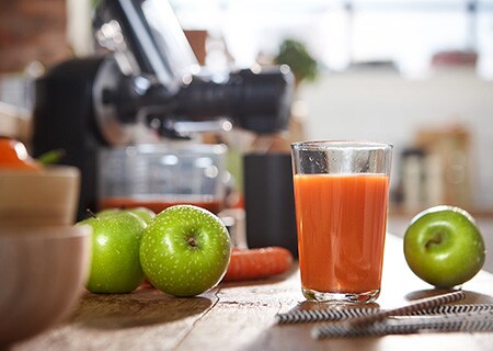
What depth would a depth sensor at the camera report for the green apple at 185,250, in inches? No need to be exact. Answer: Approx. 40 in
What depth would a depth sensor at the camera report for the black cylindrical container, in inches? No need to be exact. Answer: Approx. 55 in
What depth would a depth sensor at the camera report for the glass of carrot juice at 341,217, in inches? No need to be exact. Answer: Approx. 40 in
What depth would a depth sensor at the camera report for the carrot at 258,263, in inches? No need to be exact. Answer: Approx. 45 in
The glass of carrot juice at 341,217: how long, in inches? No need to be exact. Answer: Approx. 5 in
